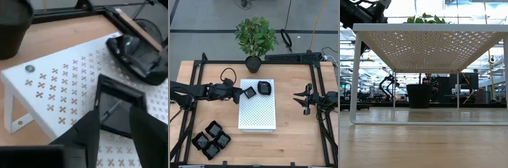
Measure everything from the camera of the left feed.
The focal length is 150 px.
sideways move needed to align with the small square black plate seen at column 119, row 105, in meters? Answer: right: 0.011
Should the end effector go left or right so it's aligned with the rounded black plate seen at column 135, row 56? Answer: right
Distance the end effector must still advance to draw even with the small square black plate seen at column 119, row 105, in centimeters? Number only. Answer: 4.6
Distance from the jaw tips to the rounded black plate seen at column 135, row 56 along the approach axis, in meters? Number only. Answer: 0.124
